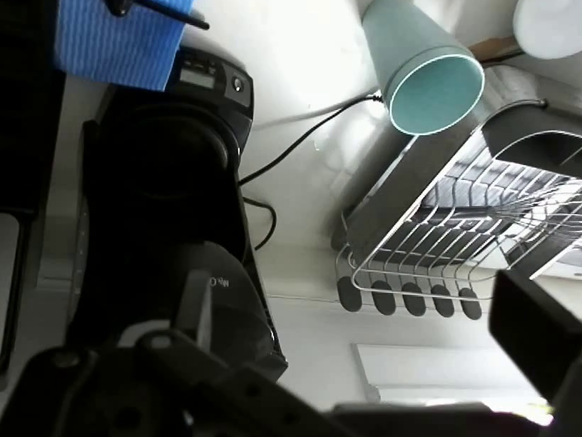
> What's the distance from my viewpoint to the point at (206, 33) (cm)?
53.9cm
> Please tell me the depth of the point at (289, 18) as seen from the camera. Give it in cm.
55.1cm
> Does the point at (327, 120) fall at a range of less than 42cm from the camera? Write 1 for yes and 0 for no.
0
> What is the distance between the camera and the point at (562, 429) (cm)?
8.3cm
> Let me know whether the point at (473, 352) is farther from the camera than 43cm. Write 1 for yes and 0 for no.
1
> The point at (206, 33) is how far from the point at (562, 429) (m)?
0.525m
